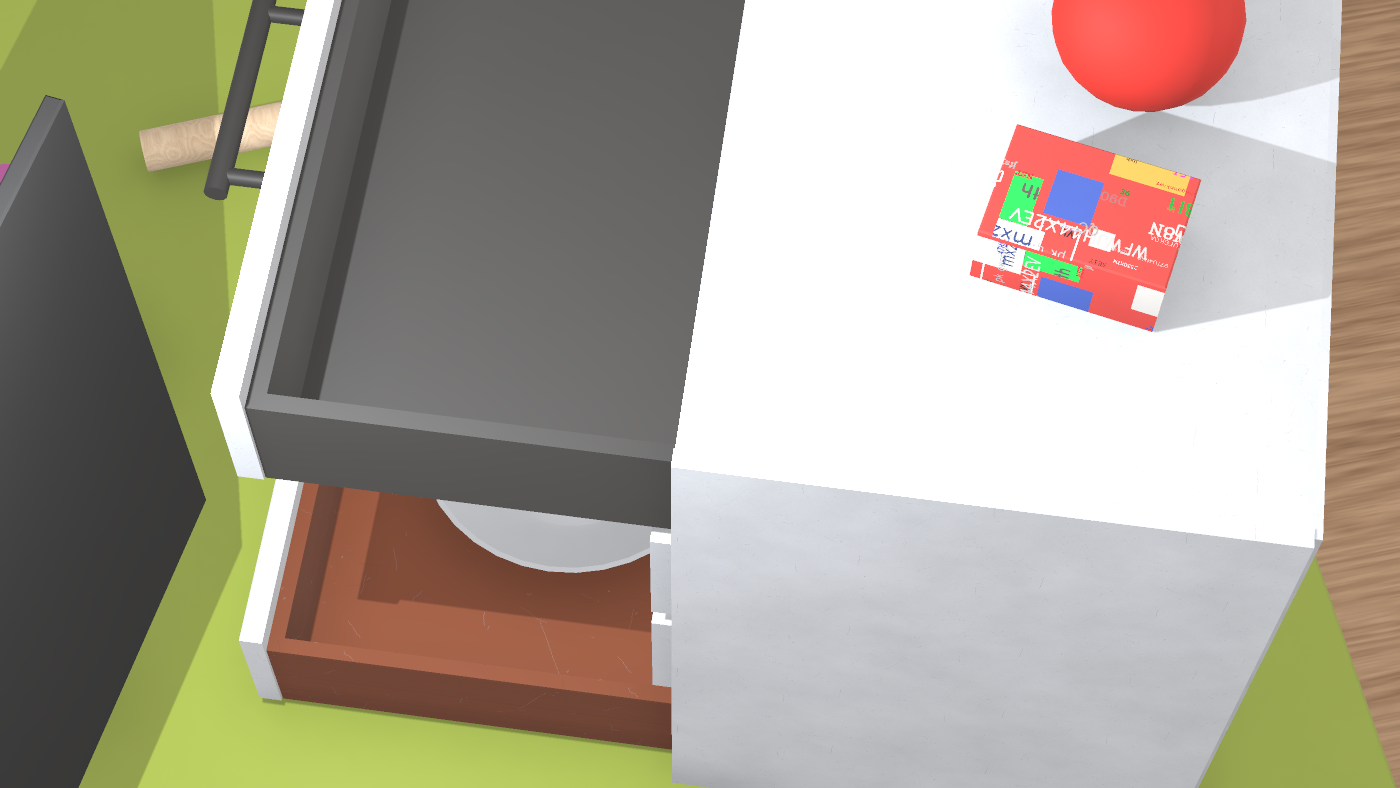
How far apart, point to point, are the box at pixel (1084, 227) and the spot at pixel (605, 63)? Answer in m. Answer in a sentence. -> From the box at pixel (1084, 227) to the spot at pixel (605, 63) it is 0.29m.
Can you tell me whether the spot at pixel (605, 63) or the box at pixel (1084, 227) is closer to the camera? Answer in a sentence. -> Weighing the spot at pixel (605, 63) against the box at pixel (1084, 227) for camera distance, the nearer is the box at pixel (1084, 227).
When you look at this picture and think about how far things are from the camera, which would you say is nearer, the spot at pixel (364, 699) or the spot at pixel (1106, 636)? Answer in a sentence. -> Looking at the spot at pixel (364, 699) and the spot at pixel (1106, 636), what sits nearer the lens is the spot at pixel (1106, 636).
